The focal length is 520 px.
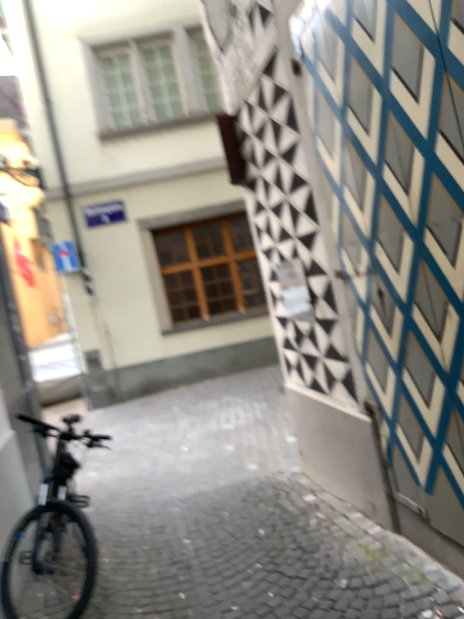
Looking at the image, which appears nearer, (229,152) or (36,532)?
(36,532)

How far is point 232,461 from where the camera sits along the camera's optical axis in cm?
481

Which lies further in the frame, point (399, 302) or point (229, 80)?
point (229, 80)

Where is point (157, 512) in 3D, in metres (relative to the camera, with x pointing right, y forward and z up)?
(-0.59, 4.03, -1.58)

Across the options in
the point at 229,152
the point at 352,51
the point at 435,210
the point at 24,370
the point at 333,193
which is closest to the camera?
the point at 435,210

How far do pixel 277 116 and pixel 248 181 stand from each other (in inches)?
32.9

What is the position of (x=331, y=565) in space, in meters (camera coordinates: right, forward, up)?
(0.51, 2.69, -1.33)

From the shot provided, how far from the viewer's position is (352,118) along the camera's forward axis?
7.62ft

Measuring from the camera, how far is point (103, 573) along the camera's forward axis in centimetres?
318

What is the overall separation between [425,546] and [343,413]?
0.87m

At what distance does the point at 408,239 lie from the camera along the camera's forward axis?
83.5 inches

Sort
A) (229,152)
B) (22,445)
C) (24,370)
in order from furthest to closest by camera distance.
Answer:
(24,370) > (229,152) > (22,445)

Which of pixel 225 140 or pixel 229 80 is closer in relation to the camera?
pixel 229 80

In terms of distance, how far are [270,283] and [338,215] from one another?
137 cm

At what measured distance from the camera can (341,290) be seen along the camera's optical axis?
2.88 metres

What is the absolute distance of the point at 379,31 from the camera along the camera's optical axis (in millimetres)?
1974

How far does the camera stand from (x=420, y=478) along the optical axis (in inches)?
96.1

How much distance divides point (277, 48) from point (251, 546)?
292 cm

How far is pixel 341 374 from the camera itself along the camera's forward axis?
3.16m

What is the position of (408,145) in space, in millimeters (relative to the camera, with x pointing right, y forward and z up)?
(663, 1974, 614)

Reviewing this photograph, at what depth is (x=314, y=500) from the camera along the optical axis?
11.7 ft

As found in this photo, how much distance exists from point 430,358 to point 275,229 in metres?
1.77

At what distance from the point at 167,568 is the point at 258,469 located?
1507 millimetres
